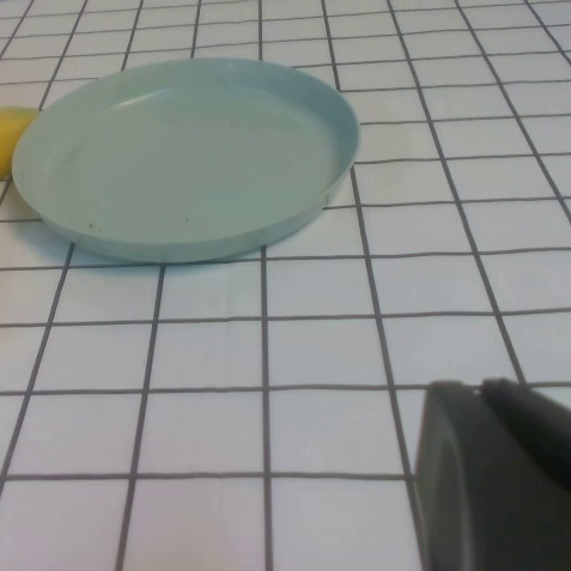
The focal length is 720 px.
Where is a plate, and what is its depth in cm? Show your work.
Pixel: (184, 161)
Edge pixels: (13, 160), (352, 160)
Apparent size = 352 − 13 = 339 px
Real size ≈ 17.9 cm
Distance from the camera = focal length × real size / apparent size = 720 × 17.9 / 339 = 38.0 cm
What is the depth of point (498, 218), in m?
0.354
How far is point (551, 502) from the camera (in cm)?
7.8
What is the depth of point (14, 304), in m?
0.334
